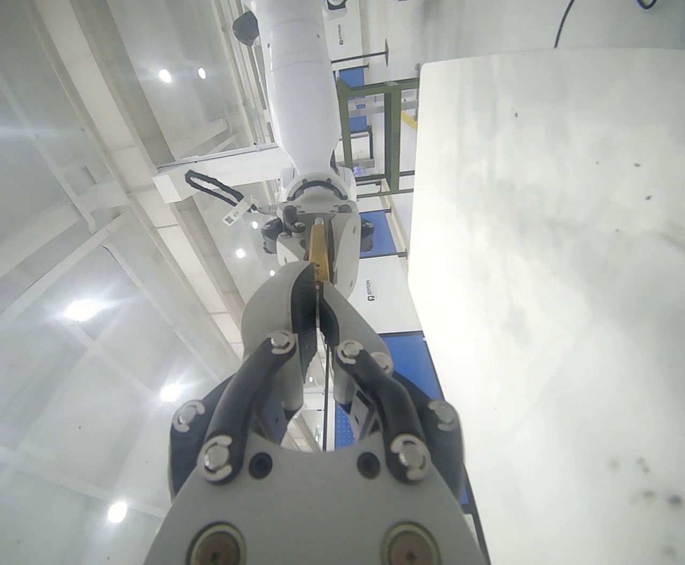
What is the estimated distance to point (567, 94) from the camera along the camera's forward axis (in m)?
0.177

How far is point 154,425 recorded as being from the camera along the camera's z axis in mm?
3268

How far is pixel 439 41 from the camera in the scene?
72.27 inches

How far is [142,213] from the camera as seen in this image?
10.921 ft

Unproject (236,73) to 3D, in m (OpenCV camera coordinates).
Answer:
(-1.590, -3.879, 4.470)

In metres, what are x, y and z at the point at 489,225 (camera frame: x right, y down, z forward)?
(0.211, -0.076, 0.319)

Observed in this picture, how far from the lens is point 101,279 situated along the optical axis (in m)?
2.826

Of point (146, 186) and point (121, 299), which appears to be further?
point (146, 186)

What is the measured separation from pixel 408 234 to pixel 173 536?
3697mm

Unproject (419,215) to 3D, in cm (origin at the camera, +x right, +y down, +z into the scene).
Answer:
(24.0, -17.5, 63.5)

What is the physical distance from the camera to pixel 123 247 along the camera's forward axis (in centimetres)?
306.9

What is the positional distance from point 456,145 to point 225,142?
17.560 ft

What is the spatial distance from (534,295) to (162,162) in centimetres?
461.4

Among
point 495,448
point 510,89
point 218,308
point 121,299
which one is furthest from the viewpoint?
point 218,308

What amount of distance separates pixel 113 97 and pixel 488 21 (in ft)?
12.412

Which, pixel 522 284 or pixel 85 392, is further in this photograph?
pixel 85 392

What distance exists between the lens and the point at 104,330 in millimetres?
2817

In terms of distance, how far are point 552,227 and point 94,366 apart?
3.783 m

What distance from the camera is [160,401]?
11.127ft

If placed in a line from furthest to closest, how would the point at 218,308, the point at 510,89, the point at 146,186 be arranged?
the point at 218,308
the point at 146,186
the point at 510,89

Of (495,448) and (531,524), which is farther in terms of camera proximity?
(495,448)

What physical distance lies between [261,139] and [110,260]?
12.595 ft

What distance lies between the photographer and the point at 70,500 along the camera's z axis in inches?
88.25
